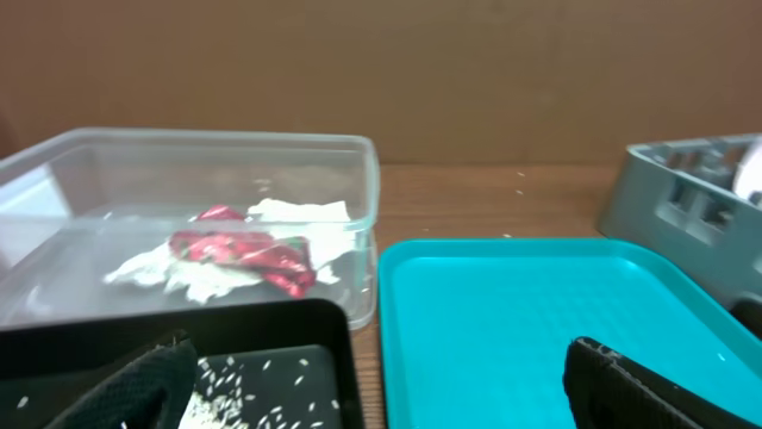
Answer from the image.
With respect to the gripper, is the black tray at x=287, y=337 located on the left or on the right?
left

How far forward until the jaws are level with the black tray at x=287, y=337? Round it.
15 centimeters

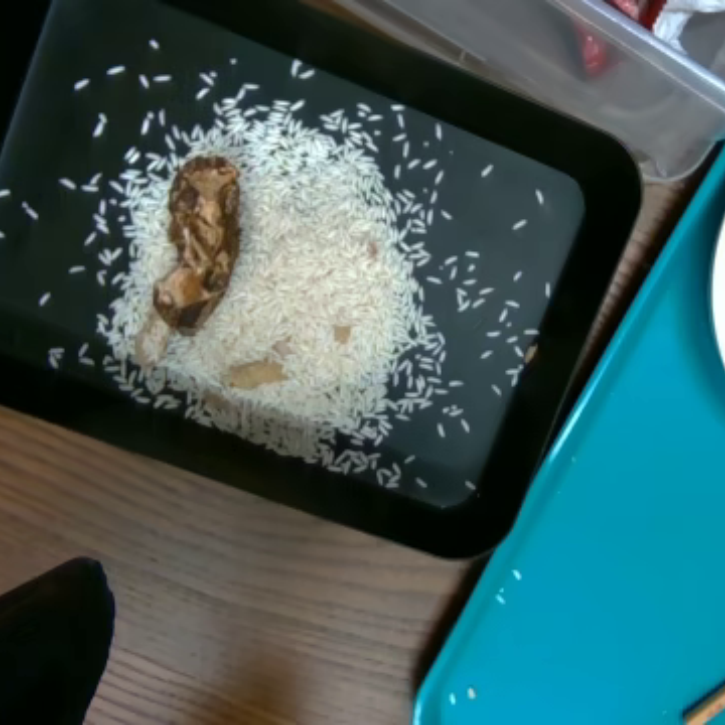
With respect to the gripper, is the black tray at x=3, y=127 located on the left or on the right?
left

How far forward until the jaws are level with the black tray at x=3, y=127? Round it.
22 centimeters

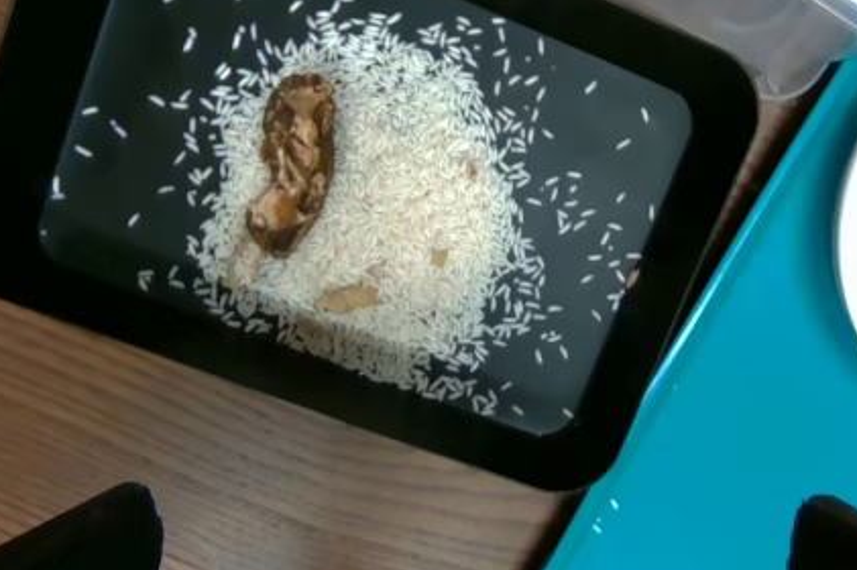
With respect to the gripper, is the black tray at x=62, y=273 located on the left or on the right?
left

How far forward until the jaws are level with the black tray at x=62, y=273? Round it.
18 centimeters

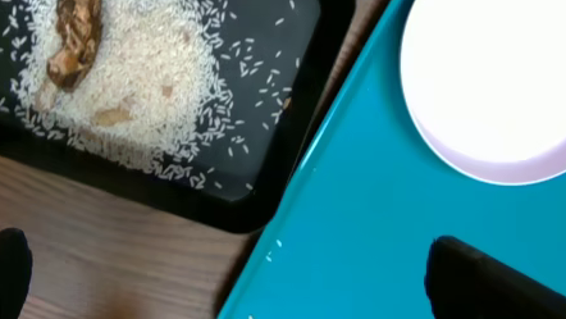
With respect to the gripper, is the white plate at x=517, y=54 located on the left or on the right?
right

How far forward until the jaws are level with the white plate at x=517, y=54? Round it.
23 centimeters

